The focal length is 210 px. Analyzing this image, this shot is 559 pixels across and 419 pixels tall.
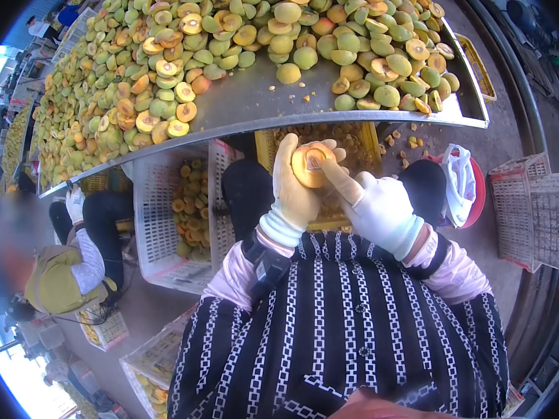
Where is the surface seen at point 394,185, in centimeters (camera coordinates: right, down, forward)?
(14.9, -3.2, 24.8)

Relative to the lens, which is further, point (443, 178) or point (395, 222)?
point (443, 178)

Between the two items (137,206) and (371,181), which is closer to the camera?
(371,181)

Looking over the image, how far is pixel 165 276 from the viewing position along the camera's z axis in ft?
2.395

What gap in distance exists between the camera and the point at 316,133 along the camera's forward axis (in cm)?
76.9

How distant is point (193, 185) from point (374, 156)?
29.41 inches

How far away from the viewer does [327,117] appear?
0.405 m

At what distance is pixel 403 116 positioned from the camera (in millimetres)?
373

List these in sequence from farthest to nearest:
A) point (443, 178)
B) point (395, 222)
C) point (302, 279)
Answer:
point (443, 178) > point (302, 279) > point (395, 222)

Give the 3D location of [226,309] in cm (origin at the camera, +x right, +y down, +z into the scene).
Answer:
(-7.2, 13.5, 26.1)

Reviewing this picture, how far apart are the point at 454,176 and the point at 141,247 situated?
1107mm

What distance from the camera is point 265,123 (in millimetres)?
428

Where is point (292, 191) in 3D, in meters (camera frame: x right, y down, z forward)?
(0.017, -0.023, 0.275)

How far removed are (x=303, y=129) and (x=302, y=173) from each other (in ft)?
2.012

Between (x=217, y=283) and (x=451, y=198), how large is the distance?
2.055 feet

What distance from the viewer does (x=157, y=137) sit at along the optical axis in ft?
1.582

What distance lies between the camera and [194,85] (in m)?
0.496

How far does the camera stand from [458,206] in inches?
18.58

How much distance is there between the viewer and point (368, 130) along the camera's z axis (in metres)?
0.574

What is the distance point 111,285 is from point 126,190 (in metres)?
0.497

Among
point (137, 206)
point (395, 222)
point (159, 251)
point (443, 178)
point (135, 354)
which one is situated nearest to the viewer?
point (395, 222)

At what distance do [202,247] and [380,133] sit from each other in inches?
34.60

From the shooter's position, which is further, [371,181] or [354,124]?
[354,124]
